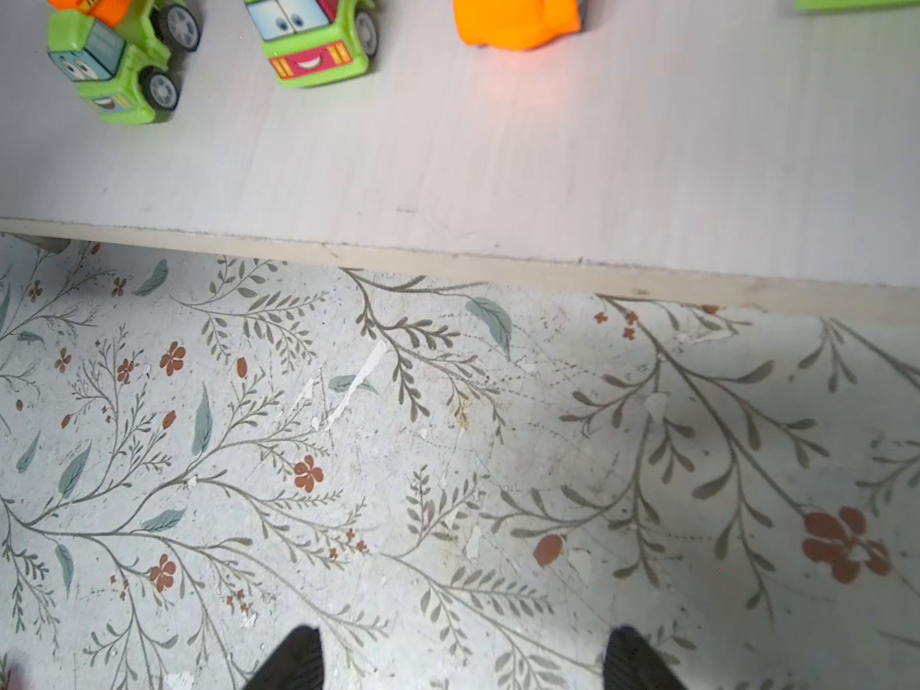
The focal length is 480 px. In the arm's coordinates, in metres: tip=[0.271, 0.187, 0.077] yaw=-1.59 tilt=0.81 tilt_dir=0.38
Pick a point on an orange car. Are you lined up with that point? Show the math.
Orange car: at (519, 1)
Going straight down, the gripper lands at: (540, 599)
Error right in the image: about 0.023 m, after correcting for the viewing angle (in raw pixels, the point is left of the landing spot)
Error up in the image: about 0.123 m
Image right, in the arm's axes = (cos(yaw), sin(yaw)) = (cos(-1.59), sin(-1.59)) = (-0.019, -1.000)
Image up, in the arm's axes = (-sin(yaw), cos(yaw)) = (1.000, -0.019)
Move = error right * image right + error up * image up = 0.023 * (-0.019, -1.000) + 0.123 * (1.000, -0.019) = (0.123, -0.025) m
Target = tip + move = (0.271, 0.187) + (0.123, -0.025) = (0.394, 0.162) m
Length of the move = sqrt(0.123^2 + (-0.025)^2) = 0.126 m
Lined up (within 0.02 m)? 0.126 >= 0.02, so no
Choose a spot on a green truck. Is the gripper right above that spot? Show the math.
Green truck: at (311, 1)
Going straight down, the gripper lands at: (540, 599)
Error right in the image: about -0.028 m
Error up in the image: about 0.138 m
Image right, in the arm's axes = (cos(yaw), sin(yaw)) = (cos(-1.59), sin(-1.59)) = (-0.019, -1.000)
Image up, in the arm's axes = (-sin(yaw), cos(yaw)) = (1.000, -0.019)
Move = error right * image right + error up * image up = -0.028 * (-0.019, -1.000) + 0.138 * (1.000, -0.019) = (0.139, 0.025) m
Target = tip + move = (0.271, 0.187) + (0.139, 0.025) = (0.410, 0.212) m
Length of the move = sqrt(0.139^2 + 0.025^2) = 0.141 m
Lined up (within 0.02 m)? 0.141 >= 0.02, so no
